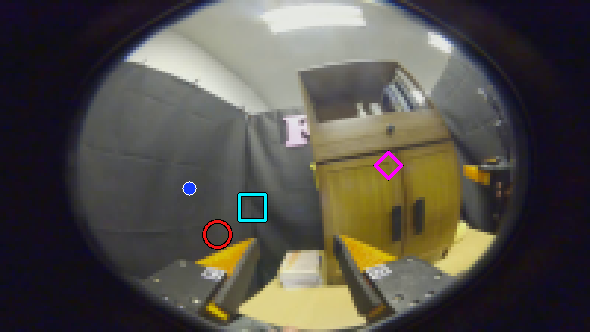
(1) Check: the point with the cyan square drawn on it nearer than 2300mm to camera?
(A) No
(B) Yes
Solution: B
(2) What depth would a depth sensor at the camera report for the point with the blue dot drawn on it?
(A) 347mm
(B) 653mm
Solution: B
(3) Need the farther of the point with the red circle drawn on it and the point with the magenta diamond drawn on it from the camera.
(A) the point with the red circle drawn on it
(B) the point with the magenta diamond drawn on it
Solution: A
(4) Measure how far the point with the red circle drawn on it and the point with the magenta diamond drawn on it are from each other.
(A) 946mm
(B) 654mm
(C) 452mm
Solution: A
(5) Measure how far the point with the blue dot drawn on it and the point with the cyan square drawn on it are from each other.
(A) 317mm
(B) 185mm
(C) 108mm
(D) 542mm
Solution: D
